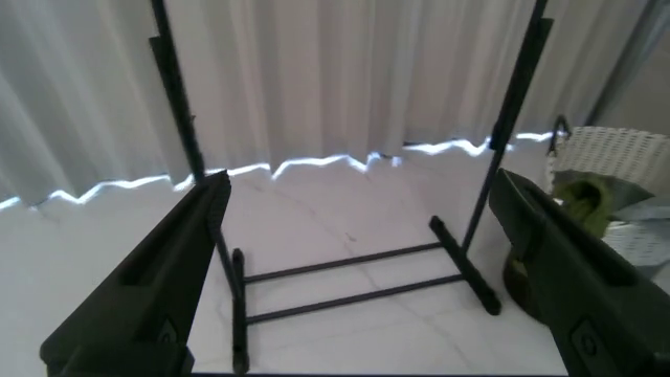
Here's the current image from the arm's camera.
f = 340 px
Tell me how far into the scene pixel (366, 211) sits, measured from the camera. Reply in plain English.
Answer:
Somewhere near 1.35 metres.
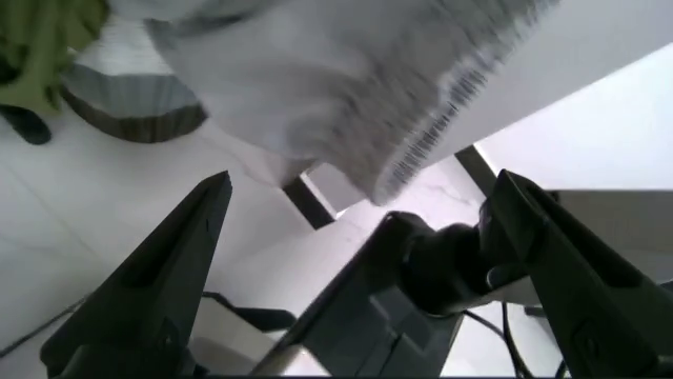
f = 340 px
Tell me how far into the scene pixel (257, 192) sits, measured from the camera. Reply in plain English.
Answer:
Somewhere near 0.87 metres.
